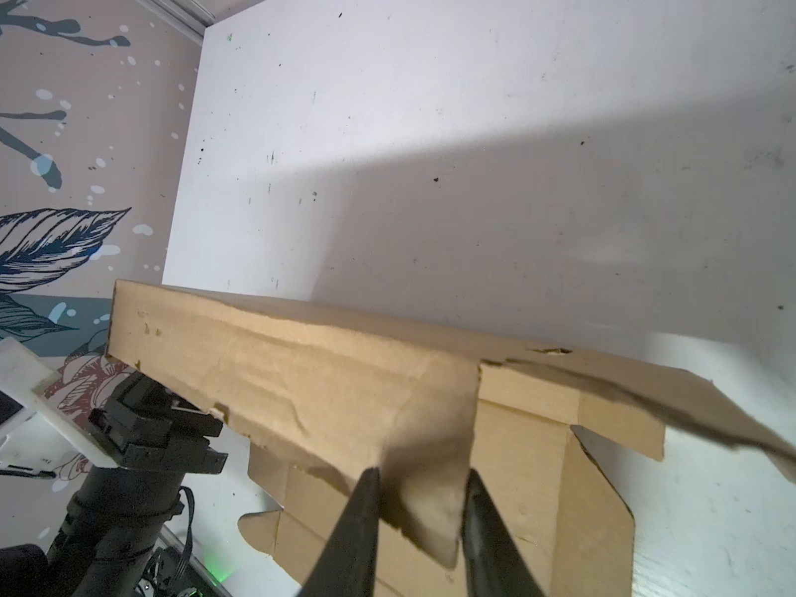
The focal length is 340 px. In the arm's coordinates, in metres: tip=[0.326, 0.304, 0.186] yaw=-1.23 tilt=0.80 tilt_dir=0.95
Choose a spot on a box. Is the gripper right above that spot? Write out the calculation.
Box: pixel (350, 390)
Going straight down, the gripper lands at: (416, 485)
Error right in the picture ≈ -0.017 m
Error up in the picture ≈ 0.024 m
Picture right, in the arm's axes = (cos(yaw), sin(yaw)) = (cos(-1.23), sin(-1.23)) = (0.334, -0.942)
Picture up, in the arm's axes = (-sin(yaw), cos(yaw)) = (0.942, 0.334)
Move = error right × picture right + error up × picture up = -0.017 × (0.334, -0.942) + 0.024 × (0.942, 0.334) = (0.017, 0.024) m
New position = tip + move = (0.326, 0.304) + (0.017, 0.024) = (0.343, 0.328) m
Length of the move = √(0.017² + 0.024²) = 0.029 m
Lined up (within 0.02 m)? 0.029 ≥ 0.02, so no
